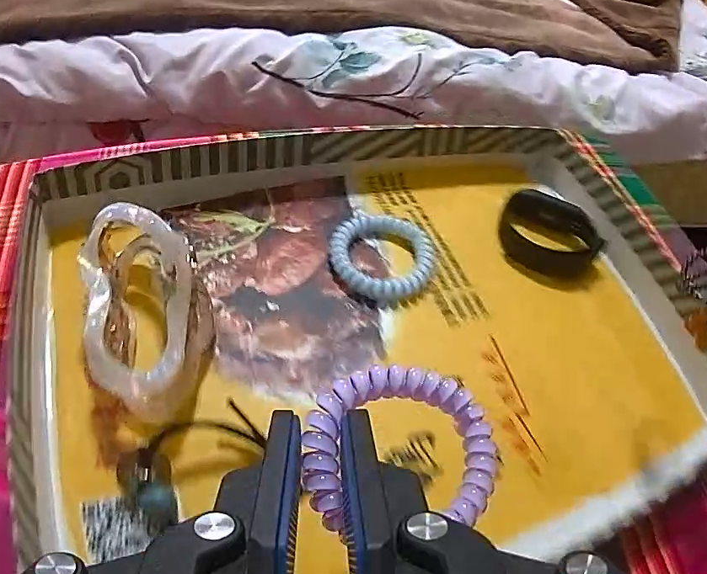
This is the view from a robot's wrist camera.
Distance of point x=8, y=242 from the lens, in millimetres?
232
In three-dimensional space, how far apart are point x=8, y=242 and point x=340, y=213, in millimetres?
183
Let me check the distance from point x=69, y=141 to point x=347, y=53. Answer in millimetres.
326
